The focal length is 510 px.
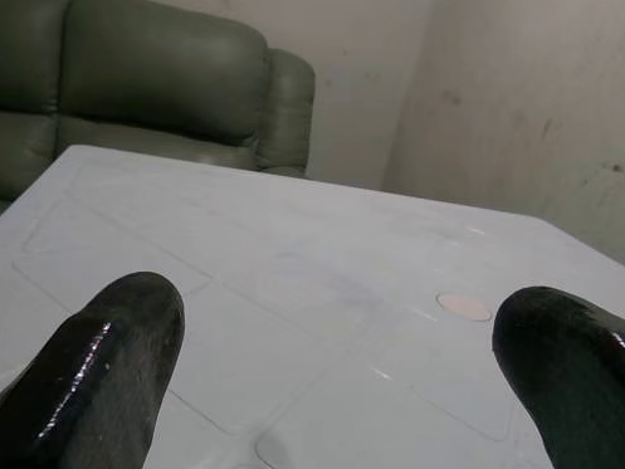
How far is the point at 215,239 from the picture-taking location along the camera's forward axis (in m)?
0.46

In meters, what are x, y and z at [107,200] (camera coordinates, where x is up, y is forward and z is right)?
(0.033, 0.498, -0.200)

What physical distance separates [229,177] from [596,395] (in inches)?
25.37

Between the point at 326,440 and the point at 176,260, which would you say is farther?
the point at 176,260

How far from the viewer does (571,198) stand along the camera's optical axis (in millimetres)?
996

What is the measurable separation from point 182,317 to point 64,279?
262 millimetres

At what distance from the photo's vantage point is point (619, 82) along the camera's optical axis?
93.2 centimetres

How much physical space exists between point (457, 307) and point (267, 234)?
0.635 ft

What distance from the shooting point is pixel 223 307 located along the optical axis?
1.118ft

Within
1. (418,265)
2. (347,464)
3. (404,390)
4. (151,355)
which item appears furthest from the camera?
(418,265)

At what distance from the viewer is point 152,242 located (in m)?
0.42

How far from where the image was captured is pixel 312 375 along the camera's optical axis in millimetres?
287

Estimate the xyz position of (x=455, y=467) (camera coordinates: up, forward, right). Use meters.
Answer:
(-0.112, 0.239, 0.069)

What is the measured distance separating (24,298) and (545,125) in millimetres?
1074

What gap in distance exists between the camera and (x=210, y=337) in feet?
0.99

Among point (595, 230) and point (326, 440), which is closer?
point (326, 440)

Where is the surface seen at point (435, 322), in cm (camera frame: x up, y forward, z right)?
(-6.9, 39.5, 9.7)

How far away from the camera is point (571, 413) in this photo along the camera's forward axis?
78 mm

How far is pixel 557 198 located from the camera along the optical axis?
1027 mm

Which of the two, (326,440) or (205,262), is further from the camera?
(205,262)

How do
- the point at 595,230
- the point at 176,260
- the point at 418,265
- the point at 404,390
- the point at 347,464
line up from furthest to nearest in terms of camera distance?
the point at 595,230, the point at 418,265, the point at 176,260, the point at 404,390, the point at 347,464

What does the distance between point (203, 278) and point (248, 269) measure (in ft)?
0.15

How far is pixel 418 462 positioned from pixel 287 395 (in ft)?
0.24
